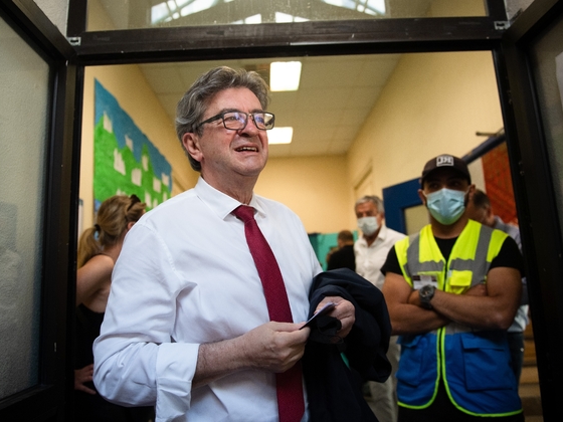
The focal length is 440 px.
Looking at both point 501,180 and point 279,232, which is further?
point 501,180

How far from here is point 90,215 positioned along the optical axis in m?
2.55

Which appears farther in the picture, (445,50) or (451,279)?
(451,279)

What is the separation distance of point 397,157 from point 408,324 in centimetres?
319

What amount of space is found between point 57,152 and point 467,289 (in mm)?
1453

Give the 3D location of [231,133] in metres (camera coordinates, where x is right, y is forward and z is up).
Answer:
(-0.14, 1.22, 0.21)

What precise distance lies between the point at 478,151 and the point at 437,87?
0.85 meters

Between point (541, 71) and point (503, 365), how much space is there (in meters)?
0.98

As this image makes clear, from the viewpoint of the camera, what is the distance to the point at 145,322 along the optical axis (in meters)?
0.97

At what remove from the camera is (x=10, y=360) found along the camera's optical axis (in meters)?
1.07

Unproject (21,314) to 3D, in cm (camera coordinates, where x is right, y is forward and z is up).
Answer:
(-65, 113, -26)

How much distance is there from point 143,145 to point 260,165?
8.25 feet

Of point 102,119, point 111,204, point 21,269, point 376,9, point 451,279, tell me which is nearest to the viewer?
point 21,269

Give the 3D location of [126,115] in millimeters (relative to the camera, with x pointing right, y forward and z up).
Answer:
(-1088, 3129, 673)

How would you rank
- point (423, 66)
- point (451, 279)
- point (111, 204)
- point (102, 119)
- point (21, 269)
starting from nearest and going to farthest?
point (21, 269)
point (451, 279)
point (111, 204)
point (102, 119)
point (423, 66)

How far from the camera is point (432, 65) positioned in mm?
3619

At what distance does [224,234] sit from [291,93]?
3.41 meters

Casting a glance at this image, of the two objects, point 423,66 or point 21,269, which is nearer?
point 21,269

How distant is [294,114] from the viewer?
4.96 m

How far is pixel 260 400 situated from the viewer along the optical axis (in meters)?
1.01

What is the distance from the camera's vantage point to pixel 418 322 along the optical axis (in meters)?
1.64

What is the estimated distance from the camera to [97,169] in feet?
8.44

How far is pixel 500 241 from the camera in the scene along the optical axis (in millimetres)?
1651
